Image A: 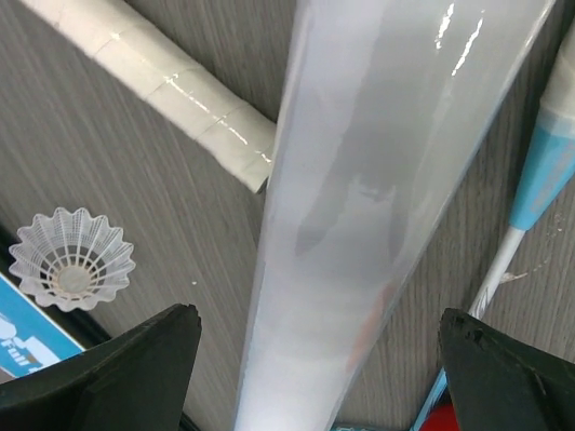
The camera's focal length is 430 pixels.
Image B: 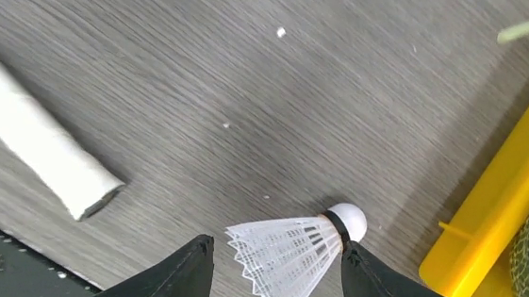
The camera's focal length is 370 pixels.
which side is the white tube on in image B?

Left

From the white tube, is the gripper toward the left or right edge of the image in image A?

Right

